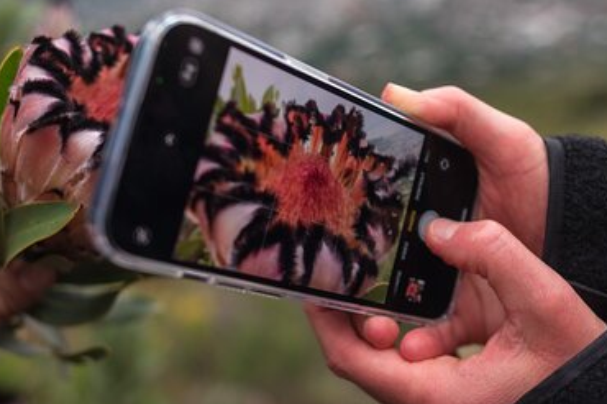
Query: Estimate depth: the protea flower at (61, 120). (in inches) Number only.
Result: 14.5
